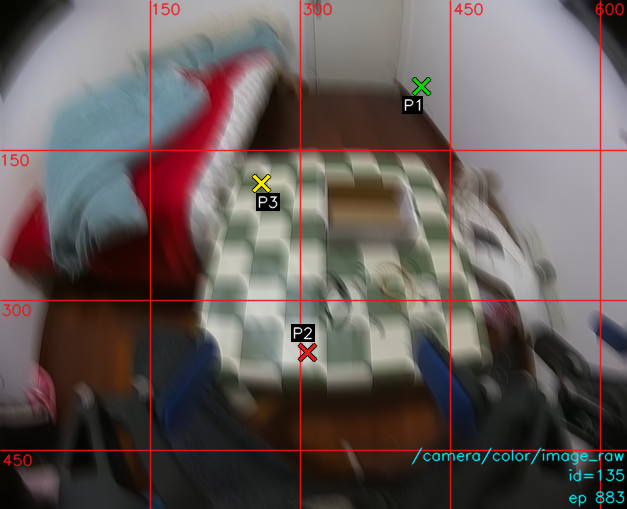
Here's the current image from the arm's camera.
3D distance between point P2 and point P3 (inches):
17
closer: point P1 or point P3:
point P3
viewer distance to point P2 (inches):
15
